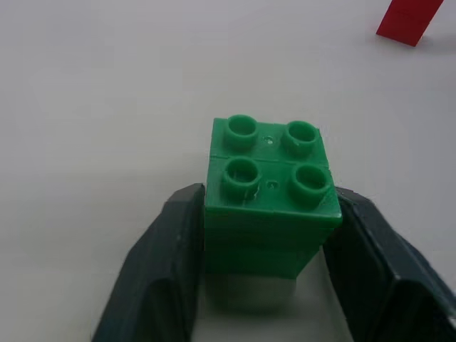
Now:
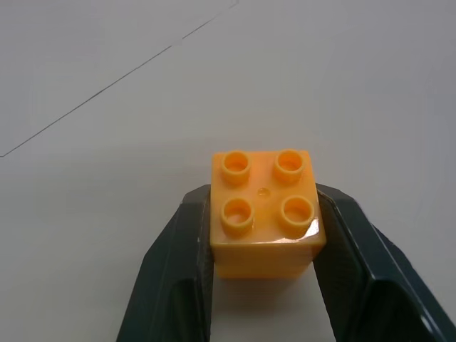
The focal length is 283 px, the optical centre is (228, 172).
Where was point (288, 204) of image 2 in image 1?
moved
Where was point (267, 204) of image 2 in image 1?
moved
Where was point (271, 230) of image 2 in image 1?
moved
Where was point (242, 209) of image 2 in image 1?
moved
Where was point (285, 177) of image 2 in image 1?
moved
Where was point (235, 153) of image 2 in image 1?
moved
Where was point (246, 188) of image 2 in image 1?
moved
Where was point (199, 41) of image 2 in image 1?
out of view
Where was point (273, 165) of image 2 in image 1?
moved
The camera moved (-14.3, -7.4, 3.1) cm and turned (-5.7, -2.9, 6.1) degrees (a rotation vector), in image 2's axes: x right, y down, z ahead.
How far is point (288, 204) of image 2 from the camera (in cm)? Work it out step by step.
Match in image 1: it moved, so can't triangulate
Estimated depth ≈ 7.6 cm
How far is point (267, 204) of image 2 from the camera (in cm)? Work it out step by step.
Match in image 1: it moved, so can't triangulate
Estimated depth ≈ 7.9 cm
